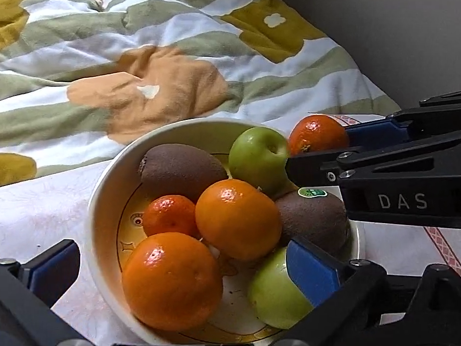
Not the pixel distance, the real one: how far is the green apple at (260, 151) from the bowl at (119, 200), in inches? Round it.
approx. 4in

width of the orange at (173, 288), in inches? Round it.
approx. 2in

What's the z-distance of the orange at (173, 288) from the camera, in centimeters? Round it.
approx. 19cm

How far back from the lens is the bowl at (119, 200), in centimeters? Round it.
approx. 28cm

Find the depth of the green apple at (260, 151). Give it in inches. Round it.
approx. 10in

